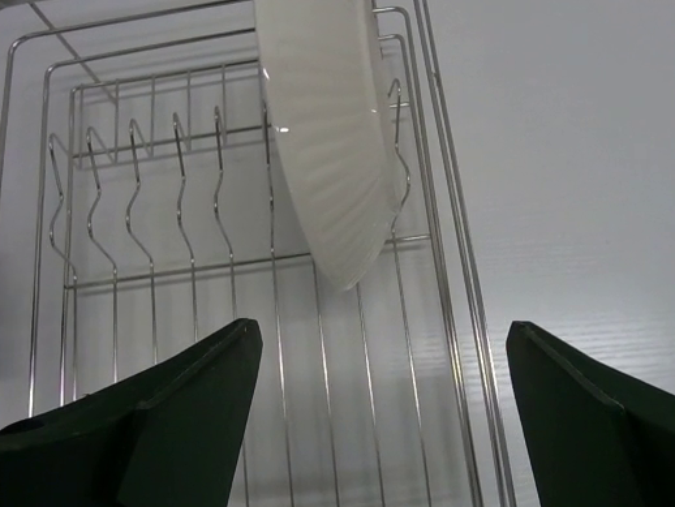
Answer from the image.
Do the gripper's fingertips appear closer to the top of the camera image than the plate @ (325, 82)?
No.

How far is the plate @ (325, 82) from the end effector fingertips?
My estimate: 12.3 cm.

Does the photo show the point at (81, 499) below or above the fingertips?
The point at (81, 499) appears below the fingertips in the photo.

